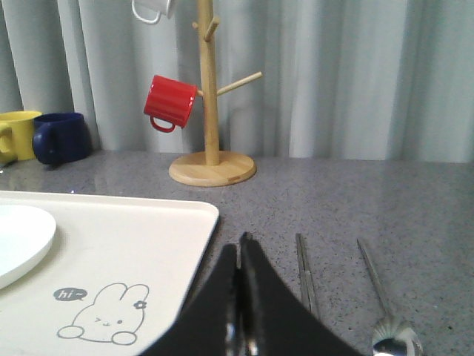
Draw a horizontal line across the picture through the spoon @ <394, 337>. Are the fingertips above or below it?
Above.
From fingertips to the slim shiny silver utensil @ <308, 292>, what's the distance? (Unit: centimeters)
~25.2 centimeters.
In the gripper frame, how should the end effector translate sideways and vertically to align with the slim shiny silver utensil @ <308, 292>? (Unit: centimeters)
Right: 6.5 centimeters, down: 15.8 centimeters.
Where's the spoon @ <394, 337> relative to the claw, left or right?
Right.
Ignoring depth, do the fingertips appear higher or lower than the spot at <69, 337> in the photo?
Higher.
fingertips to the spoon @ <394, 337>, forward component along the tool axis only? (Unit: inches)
~5.0 inches.
